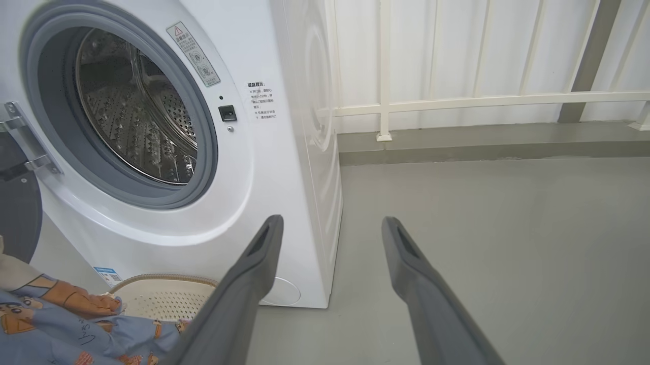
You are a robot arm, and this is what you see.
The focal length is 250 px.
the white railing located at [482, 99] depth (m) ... 1.01
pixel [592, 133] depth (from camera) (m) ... 0.99
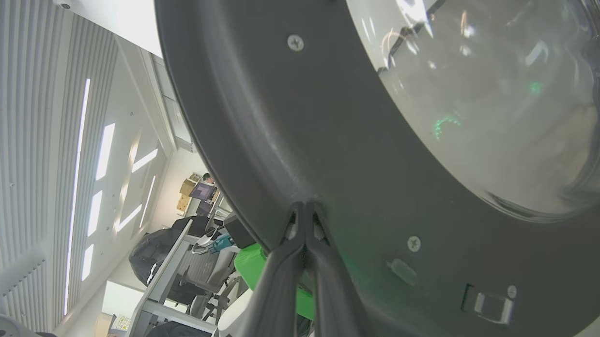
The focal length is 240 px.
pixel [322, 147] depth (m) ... 0.09
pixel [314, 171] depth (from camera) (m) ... 0.09
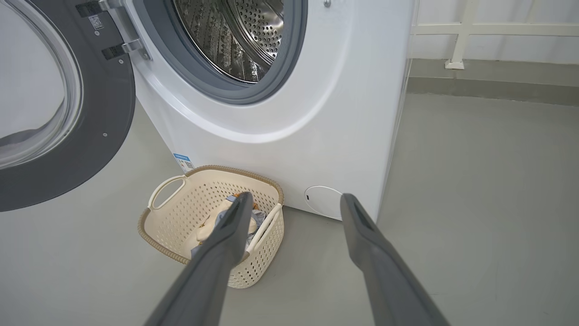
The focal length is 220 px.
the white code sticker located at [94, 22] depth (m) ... 0.37
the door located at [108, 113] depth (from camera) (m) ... 0.42
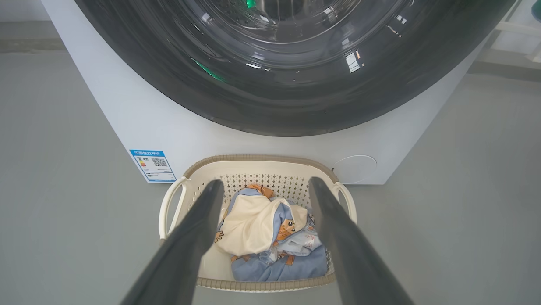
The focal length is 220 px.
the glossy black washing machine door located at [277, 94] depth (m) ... 0.30
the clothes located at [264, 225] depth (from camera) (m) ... 0.36
